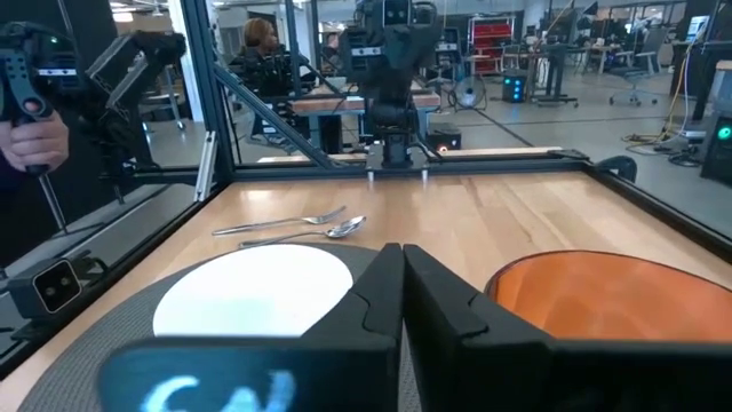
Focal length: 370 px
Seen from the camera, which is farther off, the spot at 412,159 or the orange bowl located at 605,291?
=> spot at 412,159
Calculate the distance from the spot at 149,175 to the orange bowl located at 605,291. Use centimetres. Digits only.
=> 88.5
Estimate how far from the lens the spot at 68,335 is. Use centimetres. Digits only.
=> 36.6
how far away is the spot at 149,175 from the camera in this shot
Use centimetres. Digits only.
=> 82.0
